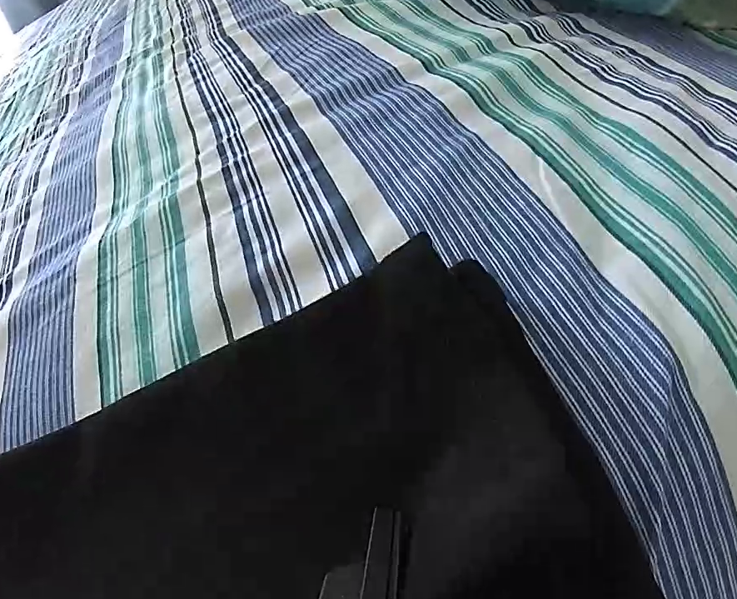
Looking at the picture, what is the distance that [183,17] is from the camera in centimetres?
57.4

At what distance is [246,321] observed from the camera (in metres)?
0.188

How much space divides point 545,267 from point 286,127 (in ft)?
0.581

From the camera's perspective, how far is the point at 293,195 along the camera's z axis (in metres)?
0.232

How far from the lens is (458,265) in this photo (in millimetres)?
177

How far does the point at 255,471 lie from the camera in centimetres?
13.8

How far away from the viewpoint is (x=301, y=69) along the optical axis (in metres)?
0.333

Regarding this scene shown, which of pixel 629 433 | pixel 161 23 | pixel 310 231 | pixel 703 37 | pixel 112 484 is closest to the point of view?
pixel 629 433

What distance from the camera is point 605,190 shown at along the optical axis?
185 millimetres

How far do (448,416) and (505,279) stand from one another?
0.060 meters

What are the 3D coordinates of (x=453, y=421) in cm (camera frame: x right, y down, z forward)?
(2.2, 3.2, 13.0)

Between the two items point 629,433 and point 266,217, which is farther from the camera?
point 266,217

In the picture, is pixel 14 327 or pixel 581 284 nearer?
pixel 581 284

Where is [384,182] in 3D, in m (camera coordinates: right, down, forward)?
(0.006, -0.051, 0.220)

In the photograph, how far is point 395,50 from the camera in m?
0.316

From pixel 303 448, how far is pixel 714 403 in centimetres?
12.1

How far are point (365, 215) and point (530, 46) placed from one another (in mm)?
180

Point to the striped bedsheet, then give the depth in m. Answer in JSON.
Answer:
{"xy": [654, 286], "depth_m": 0.150}
